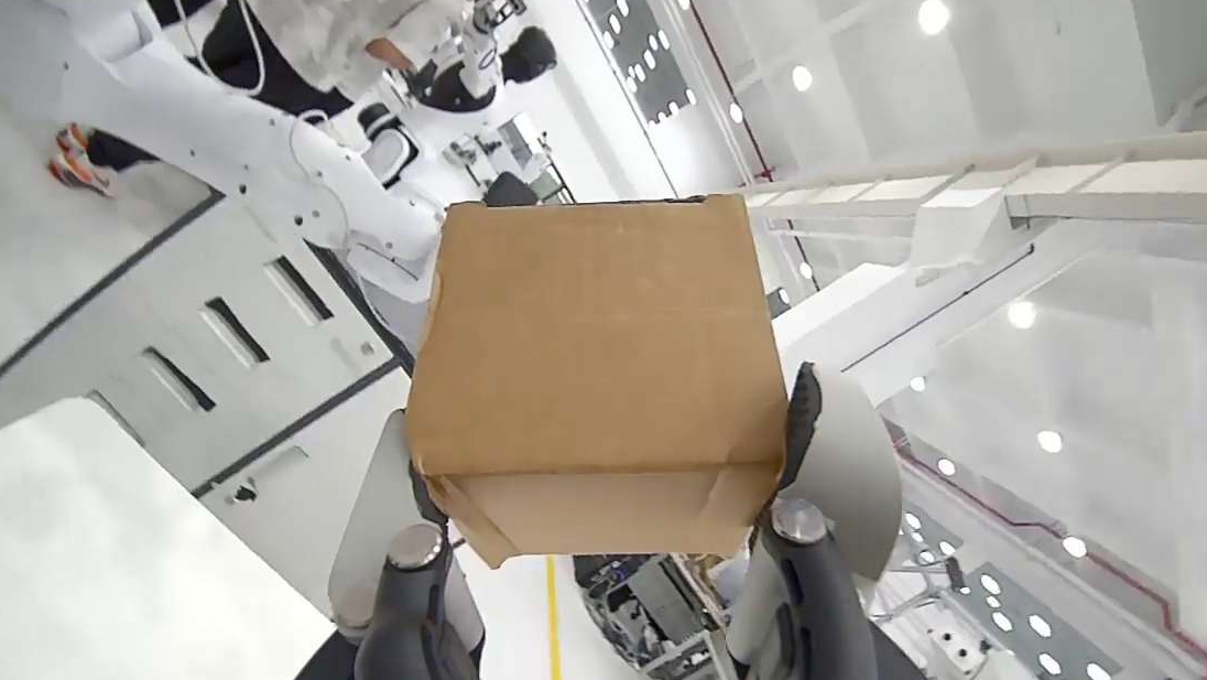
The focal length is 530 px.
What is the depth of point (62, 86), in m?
0.361
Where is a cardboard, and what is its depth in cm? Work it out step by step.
Pixel: (598, 394)
Edges: (412, 387), (780, 375)
Size in pixels = sqrt((780 - 412)^2 + (387 - 375)^2) = 368 px
Real size ≈ 7.3 cm
Depth = focal length * real size / size in pixels = 530 * 7.3 / 368 = 10.5 cm
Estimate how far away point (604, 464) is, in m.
0.099
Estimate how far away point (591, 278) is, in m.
0.117
